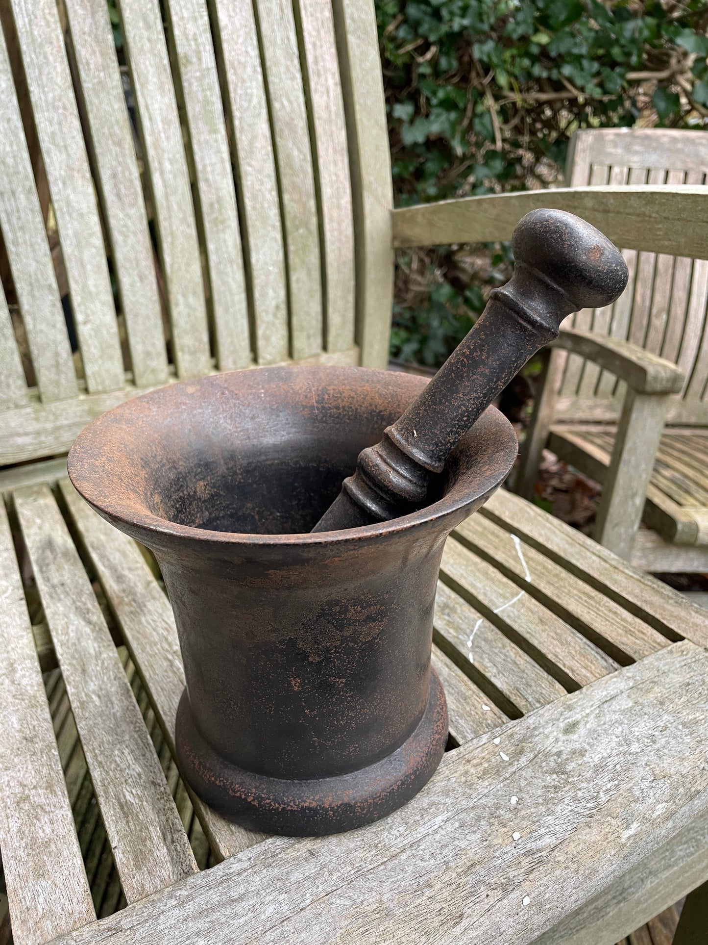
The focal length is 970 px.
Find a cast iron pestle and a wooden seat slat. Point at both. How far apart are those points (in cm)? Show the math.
Cast iron pestle: pixel (482, 363), depth ≈ 47.2 cm
Wooden seat slat: pixel (105, 710), depth ≈ 58.6 cm
Offset in the image plane ≈ 28.9 cm
Depth offset = 58.6 − 47.2 = 11.4 cm
Total distance = √(offset in the image plane² + depth offset²) = √(28.9² + 11.4²) = 31.1 cm
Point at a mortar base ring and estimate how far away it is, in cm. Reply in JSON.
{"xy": [314, 793], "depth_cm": 49.3}
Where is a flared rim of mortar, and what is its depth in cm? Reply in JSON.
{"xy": [169, 527], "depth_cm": 40.6}
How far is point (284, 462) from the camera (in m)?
0.56
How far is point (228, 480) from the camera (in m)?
0.54
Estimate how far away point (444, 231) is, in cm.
81.7
